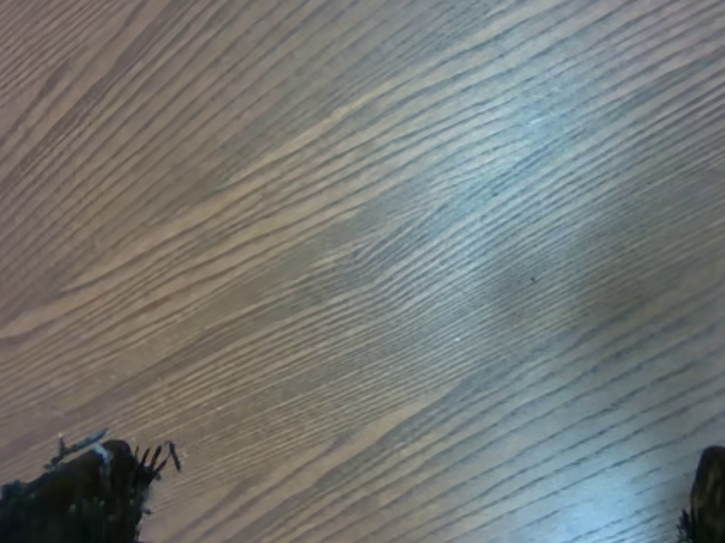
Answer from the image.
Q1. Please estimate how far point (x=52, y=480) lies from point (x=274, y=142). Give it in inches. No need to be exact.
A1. about 10 inches

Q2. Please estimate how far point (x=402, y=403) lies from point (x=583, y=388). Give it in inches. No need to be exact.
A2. about 4 inches

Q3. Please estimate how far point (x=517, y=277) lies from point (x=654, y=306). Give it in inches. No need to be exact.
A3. about 3 inches

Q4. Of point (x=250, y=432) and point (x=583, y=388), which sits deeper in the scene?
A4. point (x=250, y=432)

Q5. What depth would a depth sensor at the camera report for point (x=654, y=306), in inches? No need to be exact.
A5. about 10 inches

